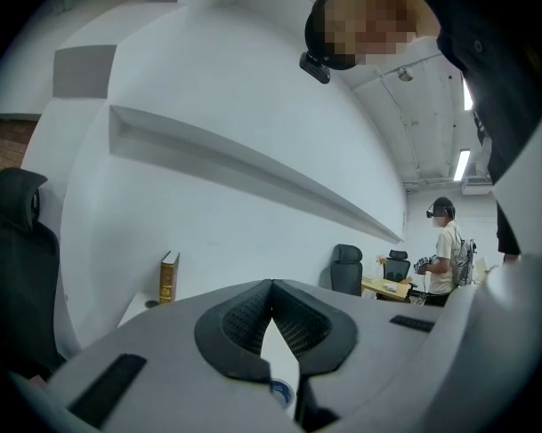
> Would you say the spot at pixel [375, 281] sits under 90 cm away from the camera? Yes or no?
no
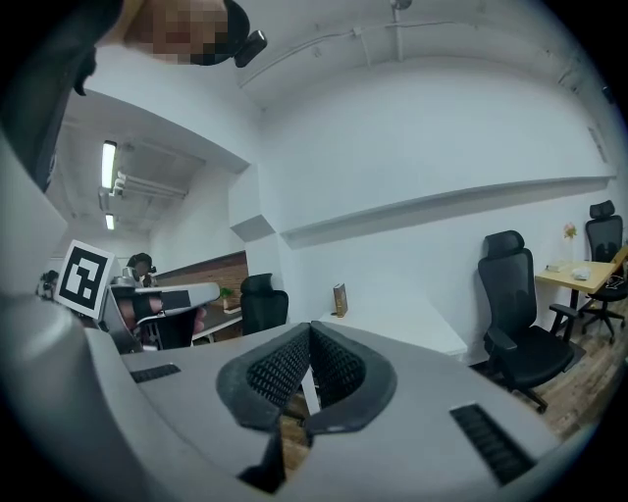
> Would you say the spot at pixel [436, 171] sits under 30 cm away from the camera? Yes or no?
no
